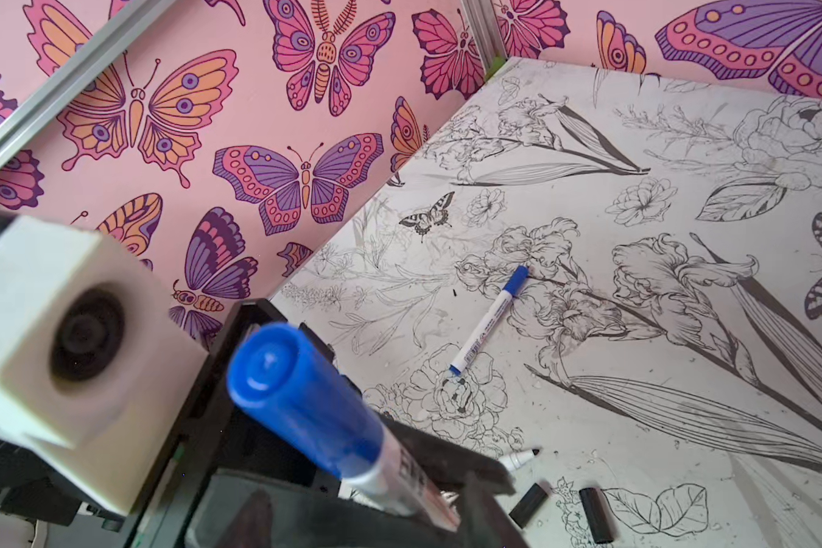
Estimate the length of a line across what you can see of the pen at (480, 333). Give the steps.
Physical size ≈ 13.8 cm
Edge pixels: (453, 374), (526, 267)
Size in the image = √((526 - 453)² + (374 - 267)²) = 130 px
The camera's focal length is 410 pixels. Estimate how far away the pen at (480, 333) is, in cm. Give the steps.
Depth = focal length · physical size / size in the image = 410 · 13.8 / 130 = 43.5 cm
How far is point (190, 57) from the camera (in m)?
0.57
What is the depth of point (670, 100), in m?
0.49
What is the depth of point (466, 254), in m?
0.53
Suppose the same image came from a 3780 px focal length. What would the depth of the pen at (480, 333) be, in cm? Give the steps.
Depth = focal length · physical size / size in the image = 3780 · 13.8 / 130 = 401.3 cm
